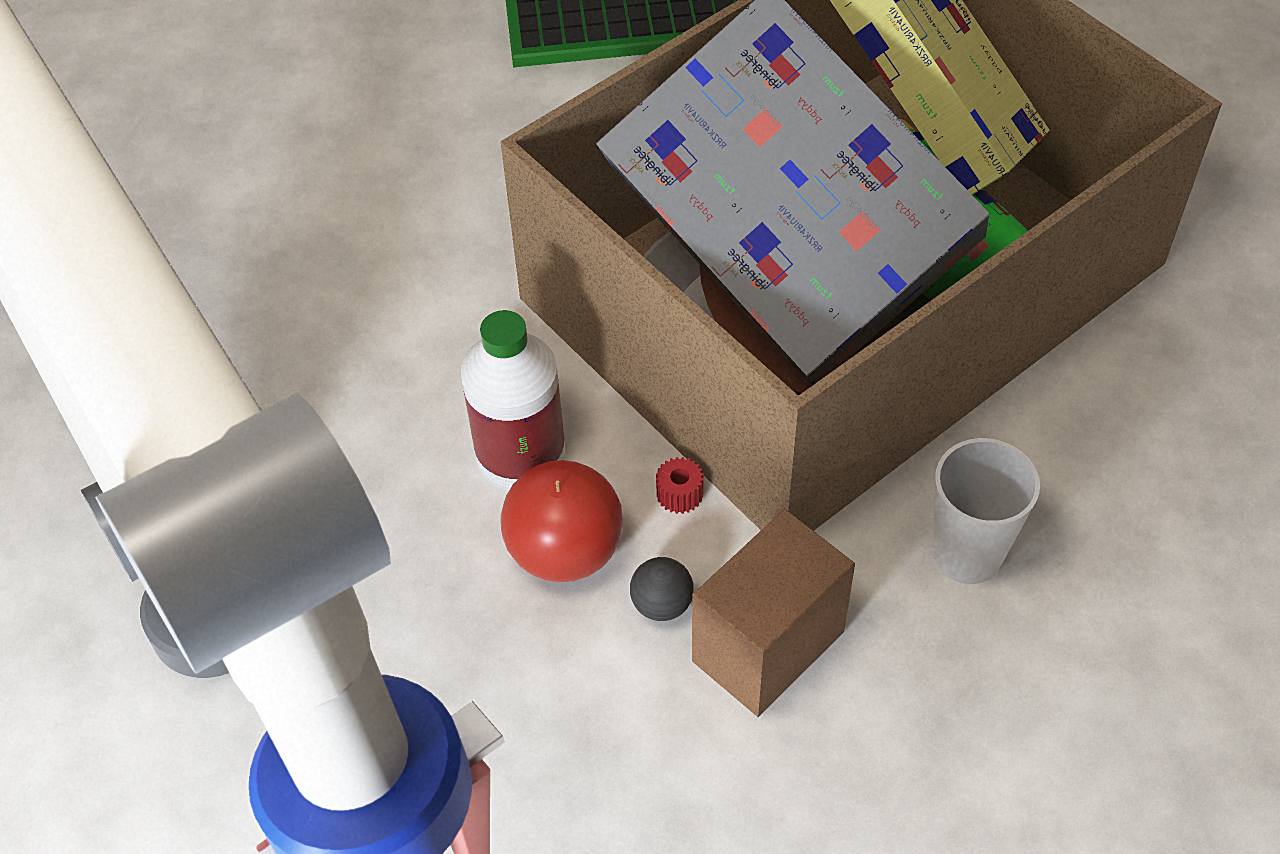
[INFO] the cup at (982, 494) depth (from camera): 114 centimeters.
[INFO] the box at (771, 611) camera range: 103 centimeters.
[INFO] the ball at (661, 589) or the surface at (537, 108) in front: The ball at (661, 589).
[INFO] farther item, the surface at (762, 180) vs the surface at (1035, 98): The surface at (1035, 98).
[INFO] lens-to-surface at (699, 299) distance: 129 centimeters.
